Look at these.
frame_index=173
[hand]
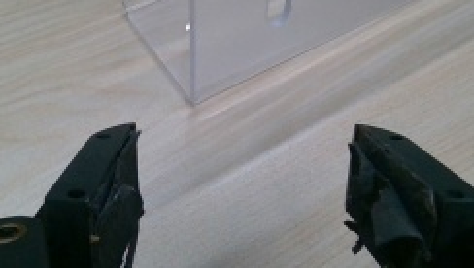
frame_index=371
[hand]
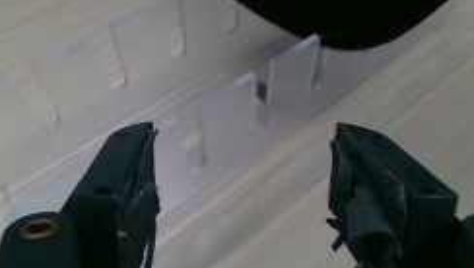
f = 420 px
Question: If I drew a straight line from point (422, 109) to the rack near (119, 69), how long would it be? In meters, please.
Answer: 0.181m

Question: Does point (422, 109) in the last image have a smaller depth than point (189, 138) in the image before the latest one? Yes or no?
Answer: no

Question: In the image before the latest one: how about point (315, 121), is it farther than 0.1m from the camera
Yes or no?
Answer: yes

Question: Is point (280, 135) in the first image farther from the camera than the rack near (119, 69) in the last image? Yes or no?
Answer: no

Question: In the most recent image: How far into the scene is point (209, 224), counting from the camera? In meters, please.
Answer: 0.207m

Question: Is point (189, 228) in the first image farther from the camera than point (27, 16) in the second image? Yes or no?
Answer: no

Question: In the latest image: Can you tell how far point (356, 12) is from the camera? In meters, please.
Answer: 0.185m

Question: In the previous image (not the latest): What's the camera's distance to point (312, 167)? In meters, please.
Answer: 0.162m

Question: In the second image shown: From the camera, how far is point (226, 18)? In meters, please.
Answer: 0.240m

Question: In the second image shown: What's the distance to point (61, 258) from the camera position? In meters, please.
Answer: 0.061m

